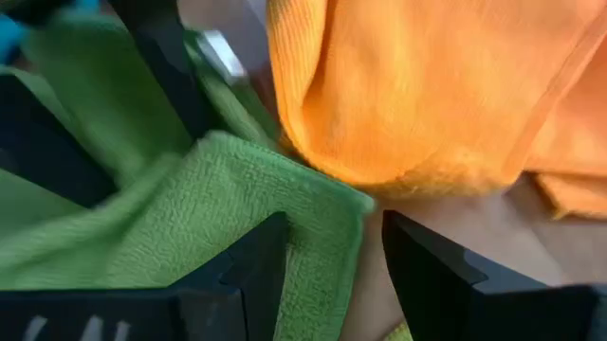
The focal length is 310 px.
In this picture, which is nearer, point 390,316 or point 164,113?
point 390,316

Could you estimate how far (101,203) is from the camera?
0.121m

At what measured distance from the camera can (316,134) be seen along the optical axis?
0.119 m

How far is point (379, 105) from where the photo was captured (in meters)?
0.115

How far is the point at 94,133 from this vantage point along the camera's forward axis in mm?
121

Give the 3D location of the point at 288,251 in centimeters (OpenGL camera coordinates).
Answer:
(-0.6, -2.7, -10.5)

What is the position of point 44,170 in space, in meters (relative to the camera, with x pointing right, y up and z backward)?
(-0.093, 0.000, -0.109)

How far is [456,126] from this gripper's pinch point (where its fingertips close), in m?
0.057

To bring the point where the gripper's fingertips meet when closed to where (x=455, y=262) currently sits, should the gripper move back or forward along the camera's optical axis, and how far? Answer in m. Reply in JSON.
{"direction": "back", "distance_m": 0.041}

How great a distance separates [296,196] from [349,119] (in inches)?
1.41

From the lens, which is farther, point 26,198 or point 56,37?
point 26,198

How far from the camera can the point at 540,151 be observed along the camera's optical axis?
0.115m

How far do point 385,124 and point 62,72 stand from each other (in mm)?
121

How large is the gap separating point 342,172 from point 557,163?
8.0 cm

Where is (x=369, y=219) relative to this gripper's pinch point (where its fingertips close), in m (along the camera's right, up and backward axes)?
(0.014, 0.000, -0.012)

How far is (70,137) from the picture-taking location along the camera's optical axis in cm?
12.0

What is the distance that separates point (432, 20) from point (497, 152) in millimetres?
58

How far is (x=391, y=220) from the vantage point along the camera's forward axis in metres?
0.098

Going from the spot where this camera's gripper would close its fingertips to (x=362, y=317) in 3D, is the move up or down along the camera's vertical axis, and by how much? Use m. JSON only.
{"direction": "down", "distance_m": 0.033}

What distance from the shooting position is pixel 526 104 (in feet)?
0.361

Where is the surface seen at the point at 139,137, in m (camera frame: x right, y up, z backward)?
(-0.069, 0.014, -0.127)

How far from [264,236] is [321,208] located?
0.028 meters

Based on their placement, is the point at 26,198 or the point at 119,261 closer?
the point at 119,261

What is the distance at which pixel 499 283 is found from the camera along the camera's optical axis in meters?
0.059

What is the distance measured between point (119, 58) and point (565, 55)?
0.534ft
